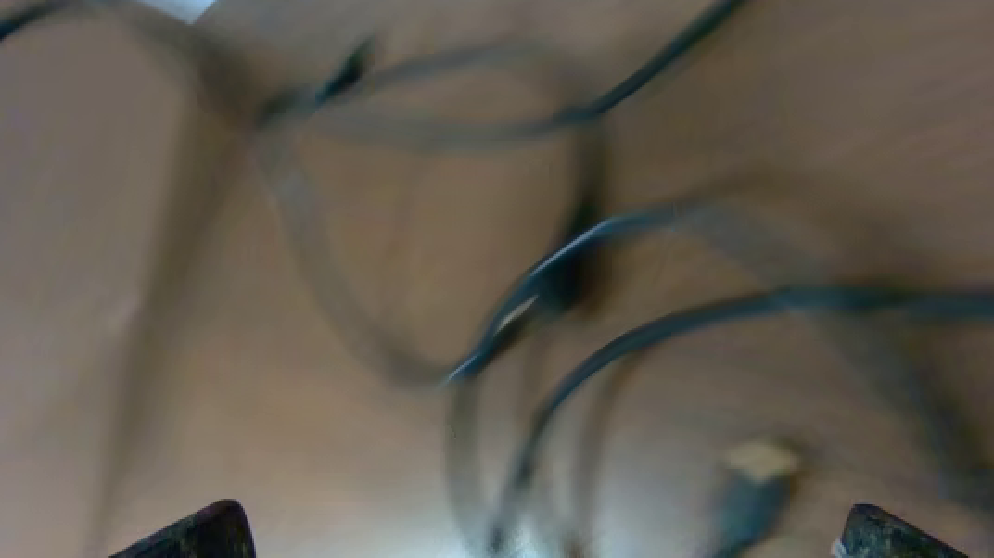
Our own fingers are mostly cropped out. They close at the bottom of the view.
sideways alignment to the small plug @ (764,464) = 62 millimetres right
the small plug @ (764,464) offset from the fingertips along pointing direction = 70 millimetres
